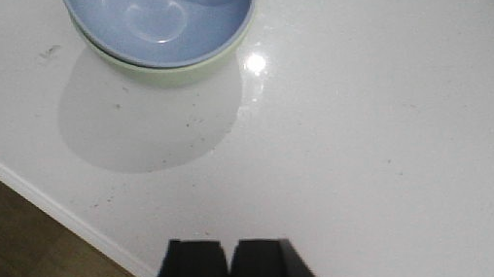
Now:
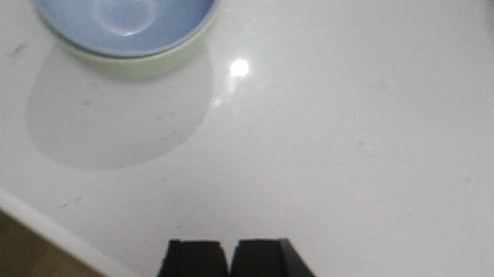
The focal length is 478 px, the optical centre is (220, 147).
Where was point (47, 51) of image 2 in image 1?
[81, 54]
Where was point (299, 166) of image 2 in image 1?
[320, 179]
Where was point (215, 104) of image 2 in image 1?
[243, 113]
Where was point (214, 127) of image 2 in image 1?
[239, 137]
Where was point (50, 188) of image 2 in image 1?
[81, 189]
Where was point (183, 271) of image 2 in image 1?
on the gripper
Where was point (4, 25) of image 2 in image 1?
[40, 27]
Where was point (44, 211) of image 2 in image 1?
[75, 212]
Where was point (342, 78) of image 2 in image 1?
[367, 92]
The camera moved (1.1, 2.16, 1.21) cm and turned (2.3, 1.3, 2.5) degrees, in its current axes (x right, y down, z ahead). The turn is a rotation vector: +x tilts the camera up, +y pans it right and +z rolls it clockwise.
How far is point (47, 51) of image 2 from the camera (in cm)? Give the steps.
Same point in image 1: (81, 54)
Lens distortion: small
With the camera's turn undone = (81, 54) rotated by (-2.3, -1.3, -2.5) degrees = (67, 80)
Parallax in y = 80 − 51 = 29 px
Pixels from centre = 80 − 147 = -67 px
Depth = (focal length × move down − pixels from centre × move ahead) / parallax = (478 × 2.16 − (-67) × 1.21) / 29 = (1032.48 − (-81.07)) / 29 = 1113.55 / 29 = 38.4 cm
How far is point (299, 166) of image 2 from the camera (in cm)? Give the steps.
Same point in image 1: (320, 179)
Lens distortion: small
With the camera's turn undone = (320, 179) rotated by (-2.3, -1.3, -2.5) degrees = (311, 194)
Parallax in y = 194 − 166 = 28 px
Pixels from centre = 194 − 147 = 47 px
Depth = (focal length × move down − pixels from centre × move ahead) / parallax = (478 × 2.16 − 47 × 1.21) / 28 = (1032.48 − 56.87) / 28 = 975.61 / 28 = 34.8 cm
